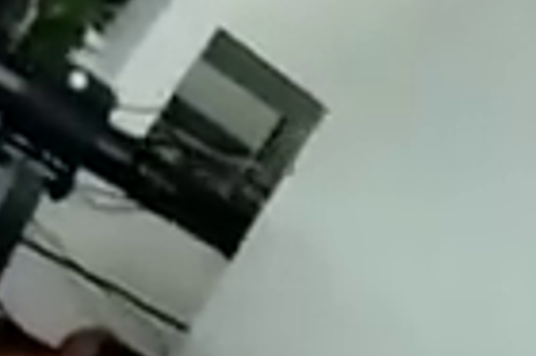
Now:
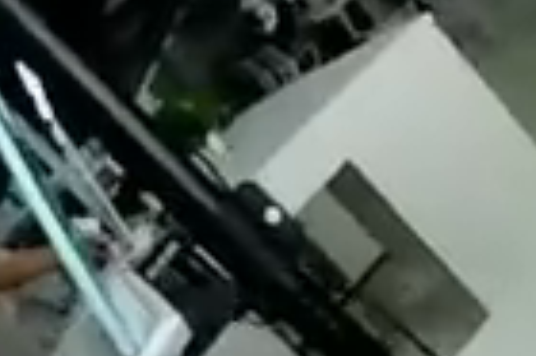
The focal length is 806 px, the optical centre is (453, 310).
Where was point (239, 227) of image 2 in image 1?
[46, 108]
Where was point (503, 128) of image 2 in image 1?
out of view
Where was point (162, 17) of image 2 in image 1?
out of view
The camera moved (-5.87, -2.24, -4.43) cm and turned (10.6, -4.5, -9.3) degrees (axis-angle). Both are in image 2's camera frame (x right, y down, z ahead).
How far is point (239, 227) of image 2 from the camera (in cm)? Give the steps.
Same point in image 1: (46, 108)
Lens distortion: too large to triangulate
Estimated depth: about 53.9 cm
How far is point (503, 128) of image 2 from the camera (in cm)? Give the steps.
Same point in image 1: out of view, so can't triangulate
Estimated depth: about 196.9 cm
